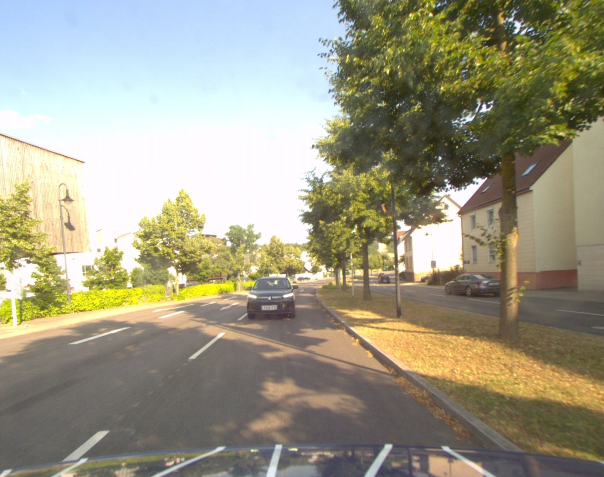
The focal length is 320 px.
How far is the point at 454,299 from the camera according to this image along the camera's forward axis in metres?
19.8

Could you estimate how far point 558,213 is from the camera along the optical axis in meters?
23.0

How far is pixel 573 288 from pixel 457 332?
19.7 metres

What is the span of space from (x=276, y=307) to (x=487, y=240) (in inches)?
299

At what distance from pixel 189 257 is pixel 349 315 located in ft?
50.8

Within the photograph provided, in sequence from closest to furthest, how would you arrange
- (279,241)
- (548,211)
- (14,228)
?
(14,228), (548,211), (279,241)

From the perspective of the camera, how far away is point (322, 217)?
17.4 meters

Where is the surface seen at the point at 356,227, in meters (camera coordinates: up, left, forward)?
(0.39, -2.28, 14.65)

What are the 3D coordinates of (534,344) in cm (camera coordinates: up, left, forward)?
(-206, -445, 639)

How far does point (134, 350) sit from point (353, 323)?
21.6ft

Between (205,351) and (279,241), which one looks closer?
(205,351)

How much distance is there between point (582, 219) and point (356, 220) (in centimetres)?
1434

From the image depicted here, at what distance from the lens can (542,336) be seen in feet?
24.4

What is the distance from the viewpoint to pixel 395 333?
849 centimetres

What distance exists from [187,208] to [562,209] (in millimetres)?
26112

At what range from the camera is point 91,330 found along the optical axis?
11036 millimetres

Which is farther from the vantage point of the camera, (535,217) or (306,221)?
(535,217)

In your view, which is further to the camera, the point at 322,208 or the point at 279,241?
the point at 279,241

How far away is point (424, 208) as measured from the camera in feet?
52.3

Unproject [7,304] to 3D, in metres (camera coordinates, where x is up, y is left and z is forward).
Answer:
(-2.76, 12.53, 12.61)

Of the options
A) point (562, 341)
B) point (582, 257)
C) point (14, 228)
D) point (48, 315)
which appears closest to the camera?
point (562, 341)

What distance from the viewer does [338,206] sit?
1798 cm

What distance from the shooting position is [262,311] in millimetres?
11344
